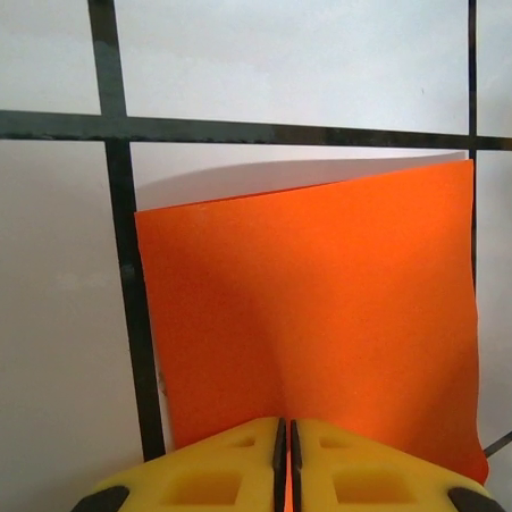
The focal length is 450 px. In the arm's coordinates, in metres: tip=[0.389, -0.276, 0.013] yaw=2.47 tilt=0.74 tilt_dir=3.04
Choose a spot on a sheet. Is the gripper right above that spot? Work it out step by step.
Sheet: pixel (307, 319)
Spot straight below the gripper: (279, 433)
Error right in the picture ≈ 0.007 m
Error up in the picture ≈ 0.025 m
Picture right, in the arm's axes = (cos(yaw), sin(yaw)) = (cos(2.47), sin(2.47)) = (-0.783, 0.622)
Picture up, in the arm's axes = (-sin(yaw), cos(yaw)) = (-0.622, -0.783)
Move = error right × picture right + error up × picture up = 0.007 × (-0.783, 0.622) + 0.025 × (-0.622, -0.783) = (-0.021, -0.015) m
Target = tip + move = (0.389, -0.276) + (-0.021, -0.015) = (0.368, -0.291) m
Length of the move = √((-0.021)² + (-0.015)²) = 0.026 m
Lined up (within 0.02 m)? 0.026 ≥ 0.02, so no
